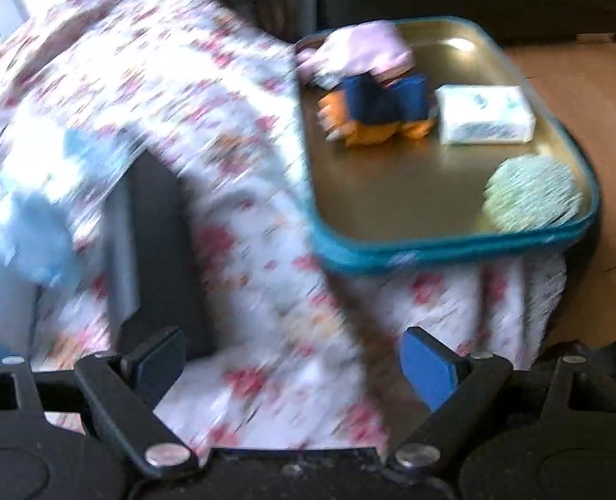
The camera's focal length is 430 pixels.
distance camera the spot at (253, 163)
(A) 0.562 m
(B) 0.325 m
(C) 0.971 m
(B) 0.325 m
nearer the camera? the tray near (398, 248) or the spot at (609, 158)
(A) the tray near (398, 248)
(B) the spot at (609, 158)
(A) the tray near (398, 248)
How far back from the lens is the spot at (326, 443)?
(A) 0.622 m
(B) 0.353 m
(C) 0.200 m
(C) 0.200 m
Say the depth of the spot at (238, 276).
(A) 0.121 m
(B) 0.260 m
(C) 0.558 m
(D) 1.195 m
(B) 0.260 m
